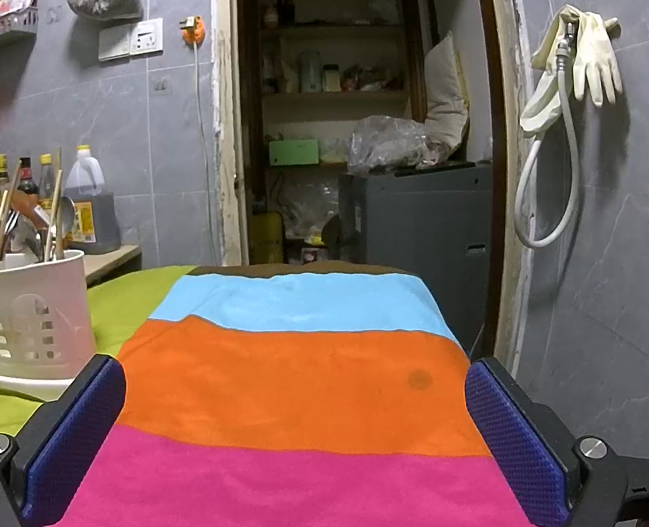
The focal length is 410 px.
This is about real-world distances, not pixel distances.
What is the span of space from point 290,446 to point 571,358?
89.9cm

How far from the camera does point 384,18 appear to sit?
194.2 centimetres

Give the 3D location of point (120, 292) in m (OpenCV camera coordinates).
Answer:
(-0.304, 0.046, 0.561)

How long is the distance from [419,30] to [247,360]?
6.883ft

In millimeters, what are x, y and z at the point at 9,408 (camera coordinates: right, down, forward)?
(-275, 136, 269)

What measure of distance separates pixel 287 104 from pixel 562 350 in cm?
178.6

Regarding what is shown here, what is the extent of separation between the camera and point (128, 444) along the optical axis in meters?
0.255

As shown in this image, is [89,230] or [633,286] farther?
[89,230]

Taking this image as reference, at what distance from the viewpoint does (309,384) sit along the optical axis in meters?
0.351

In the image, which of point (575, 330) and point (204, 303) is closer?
point (204, 303)

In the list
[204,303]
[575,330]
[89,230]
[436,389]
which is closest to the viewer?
[436,389]

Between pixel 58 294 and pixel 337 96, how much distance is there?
6.620 feet

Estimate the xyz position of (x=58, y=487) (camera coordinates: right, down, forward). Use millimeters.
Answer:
(-54, 49, 63)

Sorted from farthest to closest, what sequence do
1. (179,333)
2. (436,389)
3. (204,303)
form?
(204,303), (179,333), (436,389)

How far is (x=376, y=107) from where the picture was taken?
210.9 centimetres

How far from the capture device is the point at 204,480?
230 millimetres

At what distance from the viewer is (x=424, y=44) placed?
190.3 centimetres

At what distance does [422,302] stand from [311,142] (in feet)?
5.421

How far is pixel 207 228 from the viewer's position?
36.49 inches

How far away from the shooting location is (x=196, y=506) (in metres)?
0.206

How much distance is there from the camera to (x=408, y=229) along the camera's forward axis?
1.310 metres

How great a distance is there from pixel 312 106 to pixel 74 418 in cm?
221.0

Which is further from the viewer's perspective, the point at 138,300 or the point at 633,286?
the point at 633,286
